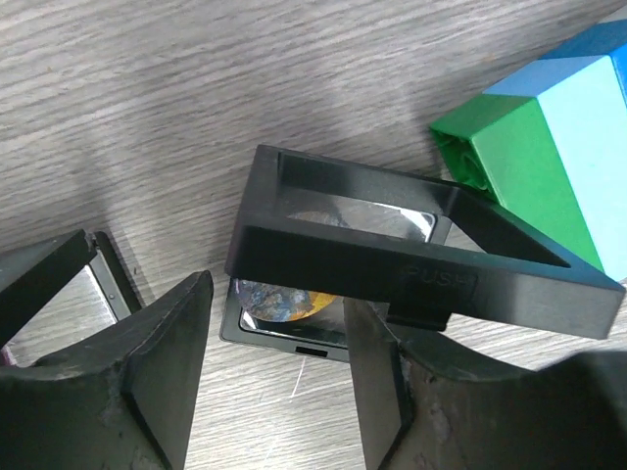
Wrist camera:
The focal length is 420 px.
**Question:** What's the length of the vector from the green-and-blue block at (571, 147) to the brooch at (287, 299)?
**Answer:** 3.7 in.

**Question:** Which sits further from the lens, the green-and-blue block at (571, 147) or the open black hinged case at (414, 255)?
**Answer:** The green-and-blue block.

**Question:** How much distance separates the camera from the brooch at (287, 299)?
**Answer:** 5.6 in.

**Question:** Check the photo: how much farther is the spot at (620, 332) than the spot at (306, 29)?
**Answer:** 2.0 in.

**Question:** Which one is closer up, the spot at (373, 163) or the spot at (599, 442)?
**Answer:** The spot at (599, 442).

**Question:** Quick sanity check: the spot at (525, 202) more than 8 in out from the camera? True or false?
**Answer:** False.

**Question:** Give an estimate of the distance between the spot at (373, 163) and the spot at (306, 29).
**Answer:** 1.9 in.

